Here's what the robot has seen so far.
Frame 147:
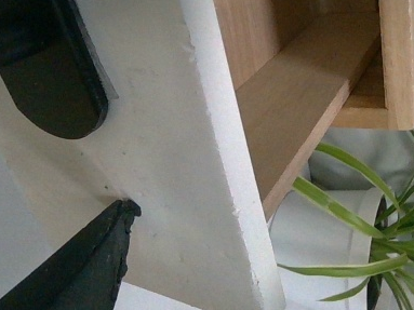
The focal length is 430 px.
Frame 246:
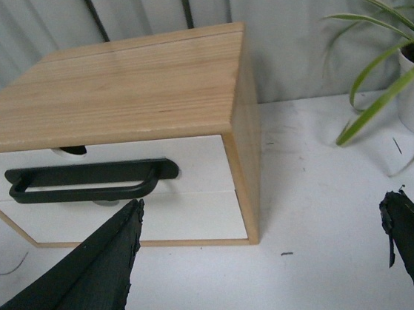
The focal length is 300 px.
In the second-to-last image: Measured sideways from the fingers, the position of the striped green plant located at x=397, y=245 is 0.147 metres right.
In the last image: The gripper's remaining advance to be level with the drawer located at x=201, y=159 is 0.162 metres.
